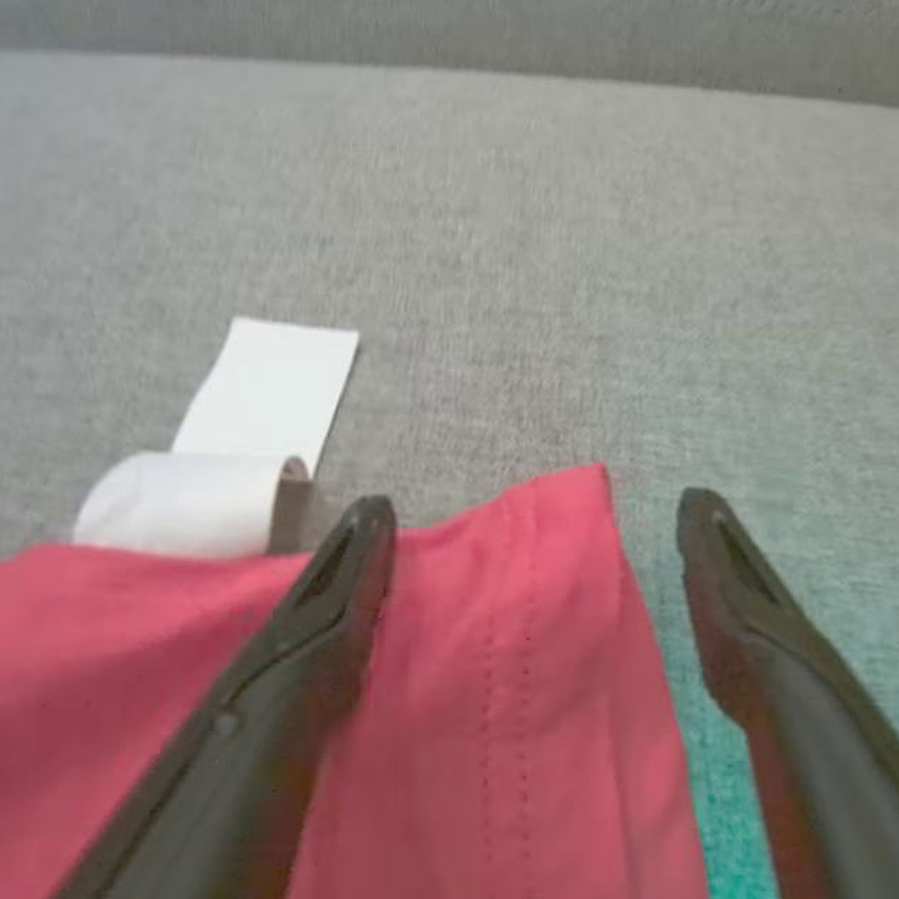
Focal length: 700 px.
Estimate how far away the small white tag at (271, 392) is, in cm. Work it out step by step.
Real size ≈ 2.6 cm
Opposite edges: (206, 380), (336, 404)
Apparent size = √((336 - 206)² + (404 - 380)²) = 132 px
Distance = focal length × real size / apparent size = 700 × 2.6 / 132 = 13.8 cm
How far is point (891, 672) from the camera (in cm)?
10.9
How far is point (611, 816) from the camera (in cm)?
9.0
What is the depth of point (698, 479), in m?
0.125
